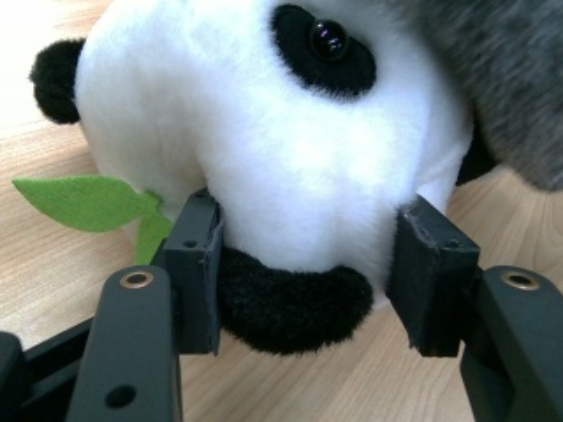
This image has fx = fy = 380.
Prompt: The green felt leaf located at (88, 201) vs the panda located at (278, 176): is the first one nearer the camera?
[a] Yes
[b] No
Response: b

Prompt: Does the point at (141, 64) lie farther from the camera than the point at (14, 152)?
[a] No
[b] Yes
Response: a

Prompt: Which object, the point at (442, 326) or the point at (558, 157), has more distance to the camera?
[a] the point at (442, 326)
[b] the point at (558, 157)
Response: b

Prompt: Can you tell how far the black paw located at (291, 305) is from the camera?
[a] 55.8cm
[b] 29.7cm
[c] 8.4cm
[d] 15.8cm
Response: c

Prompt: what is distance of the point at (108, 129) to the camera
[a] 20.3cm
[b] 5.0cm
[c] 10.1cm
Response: c

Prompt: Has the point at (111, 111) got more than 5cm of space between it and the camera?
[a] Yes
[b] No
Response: a

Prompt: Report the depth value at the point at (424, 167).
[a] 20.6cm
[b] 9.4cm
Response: b

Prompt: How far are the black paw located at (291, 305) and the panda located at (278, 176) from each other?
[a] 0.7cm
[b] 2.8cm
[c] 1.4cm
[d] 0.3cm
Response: b

